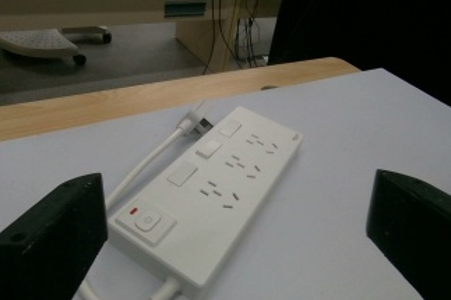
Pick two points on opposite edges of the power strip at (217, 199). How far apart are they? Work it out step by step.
Real size: about 8.4 cm
Edges: (167, 168), (250, 219)
Size in pixels = sqrt((250 - 167)^2 + (219 - 168)^2) = 97 px
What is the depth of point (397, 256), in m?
0.085
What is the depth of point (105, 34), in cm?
192.5
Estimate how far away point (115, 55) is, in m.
1.849
